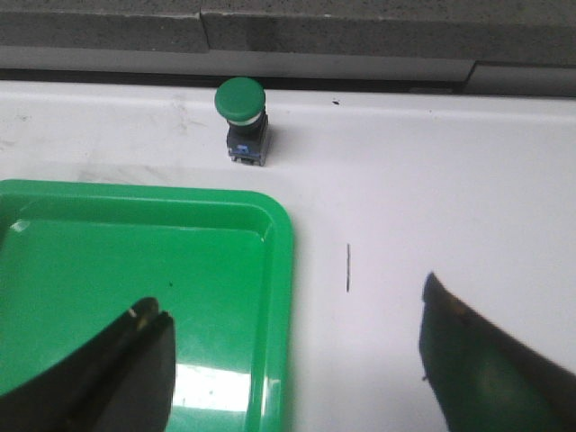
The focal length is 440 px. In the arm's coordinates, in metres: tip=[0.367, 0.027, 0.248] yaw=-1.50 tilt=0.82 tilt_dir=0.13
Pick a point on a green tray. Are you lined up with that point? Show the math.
Green tray: pixel (86, 249)
Where the gripper would land if it went straight down: (314, 389)
Offset right in the image: about -0.180 m
Offset up in the image: about 0.107 m
Image right, in the arm's axes = (cos(yaw), sin(yaw)) = (cos(-1.50), sin(-1.50)) = (0.071, -0.997)
Image up, in the arm's axes = (-sin(yaw), cos(yaw)) = (0.997, 0.071)
Move = offset right * image right + offset up * image up = -0.180 * (0.071, -0.997) + 0.107 * (0.997, 0.071) = (0.094, 0.187) m
Goal = tip + move = (0.367, 0.027) + (0.094, 0.187) = (0.461, 0.214) m
Distance to move = sqrt(0.094^2 + 0.187^2) = 0.209 m
Lined up (within 0.02 m)? 0.209 >= 0.02, so no
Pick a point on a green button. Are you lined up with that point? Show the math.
Green button: pixel (240, 98)
Where the gripper would land if it went straight down: (314, 389)
Offset right in the image: about -0.046 m
Offset up in the image: about 0.196 m
Image right, in the arm's axes = (cos(yaw), sin(yaw)) = (cos(-1.50), sin(-1.50)) = (0.071, -0.997)
Image up, in the arm's axes = (-sin(yaw), cos(yaw)) = (0.997, 0.071)
Move = offset right * image right + offset up * image up = -0.046 * (0.071, -0.997) + 0.196 * (0.997, 0.071) = (0.192, 0.060) m
Goal = tip + move = (0.367, 0.027) + (0.192, 0.060) = (0.559, 0.087) m
Distance to move = sqrt(0.192^2 + 0.060^2) = 0.201 m
Lined up (within 0.02 m)? 0.201 >= 0.02, so no
